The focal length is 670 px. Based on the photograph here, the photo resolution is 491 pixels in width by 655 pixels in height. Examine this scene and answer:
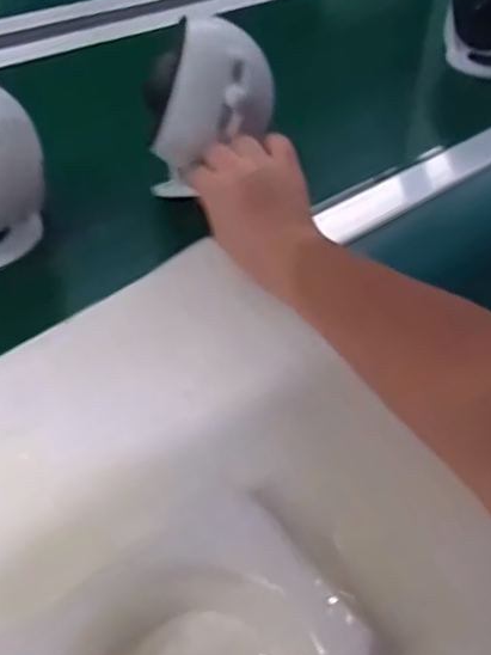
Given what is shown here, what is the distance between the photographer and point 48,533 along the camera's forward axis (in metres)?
0.37

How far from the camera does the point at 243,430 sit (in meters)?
0.40

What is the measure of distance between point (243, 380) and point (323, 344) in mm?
54

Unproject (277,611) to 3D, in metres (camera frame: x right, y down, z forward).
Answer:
(0.014, 0.122, 0.299)

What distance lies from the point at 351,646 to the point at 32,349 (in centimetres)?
26.3

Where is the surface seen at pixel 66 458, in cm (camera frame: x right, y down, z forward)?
(-10.3, 7.4, 40.0)

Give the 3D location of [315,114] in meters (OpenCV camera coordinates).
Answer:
(0.129, -0.393, 1.197)

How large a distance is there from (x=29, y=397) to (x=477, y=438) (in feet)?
0.86

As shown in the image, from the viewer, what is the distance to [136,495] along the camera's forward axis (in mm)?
379

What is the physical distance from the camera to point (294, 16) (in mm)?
1084

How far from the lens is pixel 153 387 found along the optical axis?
0.43 meters

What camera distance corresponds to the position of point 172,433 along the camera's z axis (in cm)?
40.2

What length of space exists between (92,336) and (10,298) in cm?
15.6

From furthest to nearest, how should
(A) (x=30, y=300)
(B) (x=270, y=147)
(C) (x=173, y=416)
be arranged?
(A) (x=30, y=300) → (B) (x=270, y=147) → (C) (x=173, y=416)

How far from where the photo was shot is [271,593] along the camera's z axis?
11.88 inches

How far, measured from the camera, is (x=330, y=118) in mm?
1186

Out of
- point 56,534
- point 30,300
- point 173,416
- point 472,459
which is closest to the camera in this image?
point 472,459

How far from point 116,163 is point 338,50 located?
495 mm

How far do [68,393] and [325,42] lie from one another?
87.4 cm

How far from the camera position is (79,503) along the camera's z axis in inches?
15.06

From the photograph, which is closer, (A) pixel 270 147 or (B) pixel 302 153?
(A) pixel 270 147

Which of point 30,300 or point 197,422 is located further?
point 30,300

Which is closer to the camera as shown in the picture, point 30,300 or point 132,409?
point 132,409
